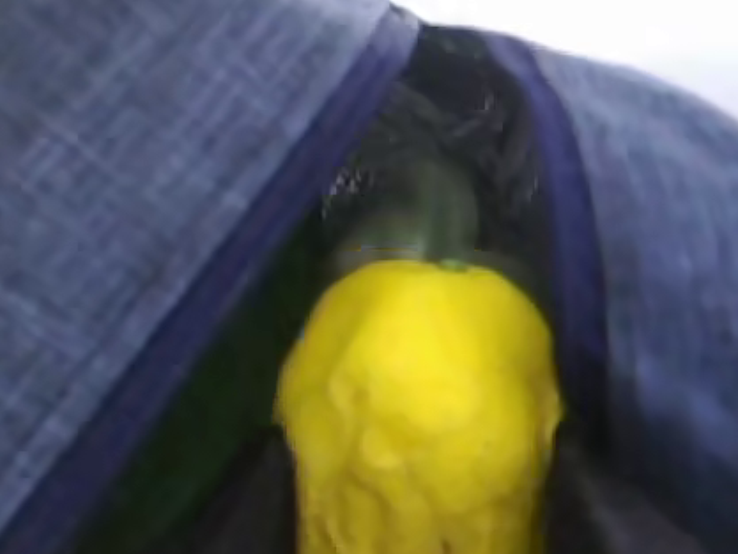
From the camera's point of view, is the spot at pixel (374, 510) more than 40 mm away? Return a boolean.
True
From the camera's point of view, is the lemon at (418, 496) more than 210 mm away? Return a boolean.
False
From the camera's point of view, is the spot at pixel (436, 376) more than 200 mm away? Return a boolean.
False
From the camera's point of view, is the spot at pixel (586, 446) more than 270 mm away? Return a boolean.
False
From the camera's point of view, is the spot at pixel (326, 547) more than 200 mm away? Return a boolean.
False
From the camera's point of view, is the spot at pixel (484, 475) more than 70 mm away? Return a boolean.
True
